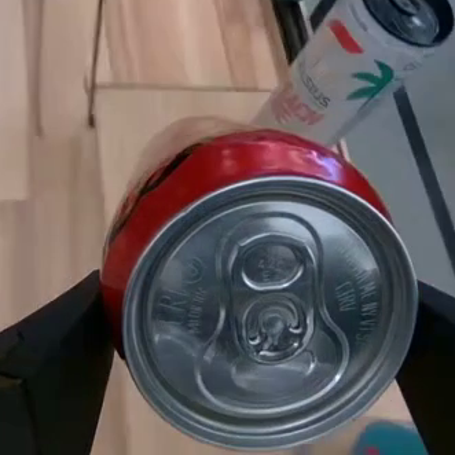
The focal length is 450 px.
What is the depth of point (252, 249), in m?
0.079
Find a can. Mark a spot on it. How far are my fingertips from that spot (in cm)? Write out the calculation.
Where the fingertips would meet: pixel (254, 287), depth ≈ 10.9 cm
Can: pixel (386, 24), depth ≈ 21.6 cm
Forward = object depth − fingertip depth = 21.6 − 10.9 = 10.7 cm
Right of the fingertips ≈ 7.6 cm
Down from the fingertips ≈ -11.0 cm
Straight-line distance = √(forward² + right² + down²) = √(10.7² + 7.6² + (-11.0)²) = 17.1 cm
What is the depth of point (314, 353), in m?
0.084
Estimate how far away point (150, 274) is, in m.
0.078
